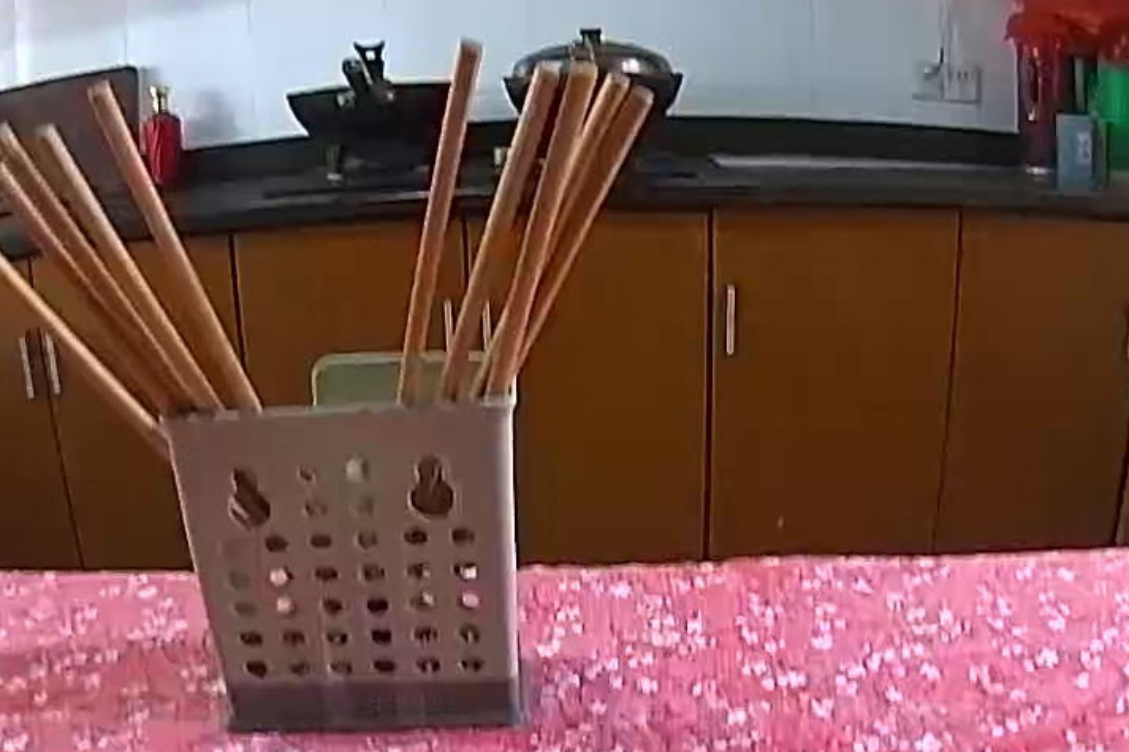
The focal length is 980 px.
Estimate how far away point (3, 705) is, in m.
0.392
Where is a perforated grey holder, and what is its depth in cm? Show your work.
Position in the image: (349, 539)
Opposite edges: (197, 573), (514, 561)
Apparent size = √((514 − 197)² + (573 − 561)²) = 317 px
Physical size ≈ 12.4 cm
Depth = focal length × physical size / apparent size = 980 × 12.4 / 317 = 38.3 cm
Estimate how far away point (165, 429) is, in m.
0.329
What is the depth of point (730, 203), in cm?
142.2
